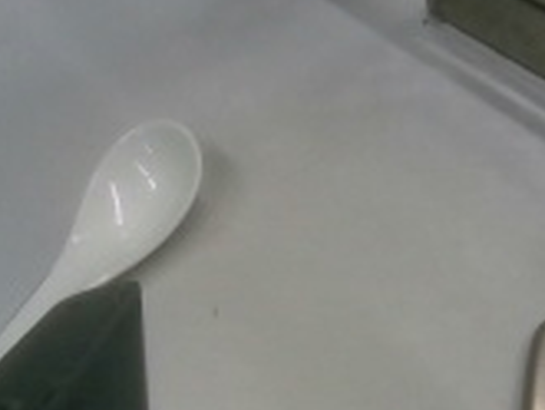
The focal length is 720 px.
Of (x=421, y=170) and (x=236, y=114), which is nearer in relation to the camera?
(x=421, y=170)

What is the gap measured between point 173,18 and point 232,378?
0.19m

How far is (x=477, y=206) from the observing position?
24.8 centimetres

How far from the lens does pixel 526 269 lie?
22.8 centimetres

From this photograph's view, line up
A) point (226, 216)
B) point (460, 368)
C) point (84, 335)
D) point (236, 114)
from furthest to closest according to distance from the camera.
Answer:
point (236, 114)
point (226, 216)
point (460, 368)
point (84, 335)

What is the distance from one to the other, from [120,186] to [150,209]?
16 mm

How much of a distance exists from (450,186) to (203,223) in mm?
90

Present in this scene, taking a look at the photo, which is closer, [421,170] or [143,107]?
[421,170]

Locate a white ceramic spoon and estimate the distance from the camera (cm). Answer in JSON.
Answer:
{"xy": [130, 203], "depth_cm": 25.4}

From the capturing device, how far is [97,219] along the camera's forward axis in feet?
0.83

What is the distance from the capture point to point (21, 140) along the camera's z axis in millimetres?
305

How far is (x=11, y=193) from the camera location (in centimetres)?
28.5

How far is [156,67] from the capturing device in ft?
1.05

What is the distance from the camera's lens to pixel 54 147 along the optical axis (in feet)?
0.98

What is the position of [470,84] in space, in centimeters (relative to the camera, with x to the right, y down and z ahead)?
(7.9, -4.7, 28.7)

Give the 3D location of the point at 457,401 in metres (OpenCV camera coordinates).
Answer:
(0.054, 0.058, 0.203)

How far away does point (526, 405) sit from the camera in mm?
198

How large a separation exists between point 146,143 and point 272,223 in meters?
0.05
